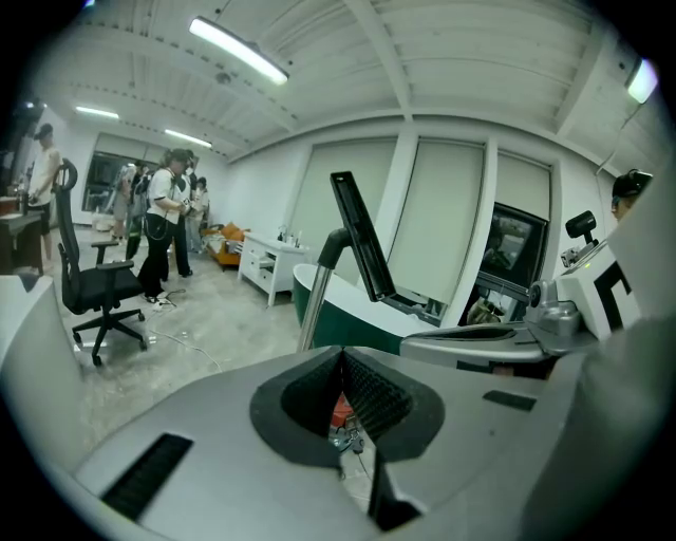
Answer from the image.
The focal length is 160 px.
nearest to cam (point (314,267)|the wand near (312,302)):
The wand near (312,302).
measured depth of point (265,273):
1.92m.
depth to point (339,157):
2.17m.
